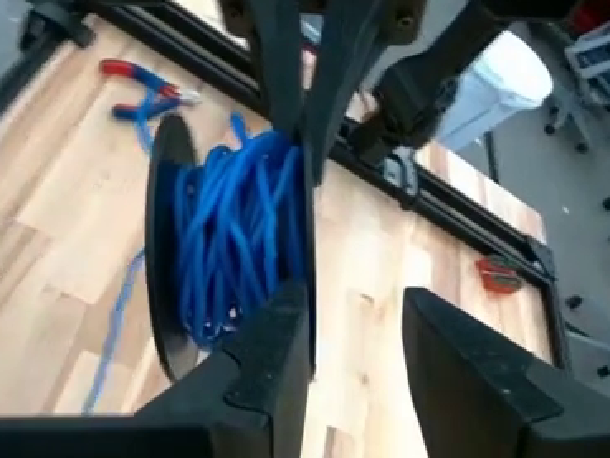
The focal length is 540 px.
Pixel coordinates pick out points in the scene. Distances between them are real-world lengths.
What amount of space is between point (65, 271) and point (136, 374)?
0.10 metres

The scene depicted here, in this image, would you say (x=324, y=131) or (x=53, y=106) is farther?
(x=53, y=106)

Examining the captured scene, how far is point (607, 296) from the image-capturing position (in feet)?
8.90

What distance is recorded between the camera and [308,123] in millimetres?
138

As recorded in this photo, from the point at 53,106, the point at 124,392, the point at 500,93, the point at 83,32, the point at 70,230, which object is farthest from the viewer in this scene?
the point at 500,93

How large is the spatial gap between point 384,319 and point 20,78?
1.413 feet

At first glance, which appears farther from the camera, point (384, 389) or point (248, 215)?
point (384, 389)

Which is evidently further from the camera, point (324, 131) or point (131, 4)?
point (131, 4)

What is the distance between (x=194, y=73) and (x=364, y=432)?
422 millimetres

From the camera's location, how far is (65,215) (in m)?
0.44

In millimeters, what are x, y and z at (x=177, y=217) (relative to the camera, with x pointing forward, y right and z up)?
(132, -31, 3)

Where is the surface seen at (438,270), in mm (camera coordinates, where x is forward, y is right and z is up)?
(691, 173, -53)

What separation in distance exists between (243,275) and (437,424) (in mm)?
56

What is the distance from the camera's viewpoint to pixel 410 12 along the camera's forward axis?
16.0 cm

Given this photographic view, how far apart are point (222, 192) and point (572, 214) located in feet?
10.60

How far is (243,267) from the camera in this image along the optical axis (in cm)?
12.4

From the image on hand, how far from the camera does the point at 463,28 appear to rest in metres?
0.52

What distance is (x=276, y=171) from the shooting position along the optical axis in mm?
132

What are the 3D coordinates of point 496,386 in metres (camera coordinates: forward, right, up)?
(0.067, 0.024, -0.019)

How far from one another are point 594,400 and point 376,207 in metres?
0.62

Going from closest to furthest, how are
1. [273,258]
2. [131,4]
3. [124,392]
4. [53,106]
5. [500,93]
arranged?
[273,258] → [131,4] → [124,392] → [53,106] → [500,93]

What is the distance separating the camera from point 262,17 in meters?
0.15

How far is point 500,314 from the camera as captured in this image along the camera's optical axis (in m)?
0.72
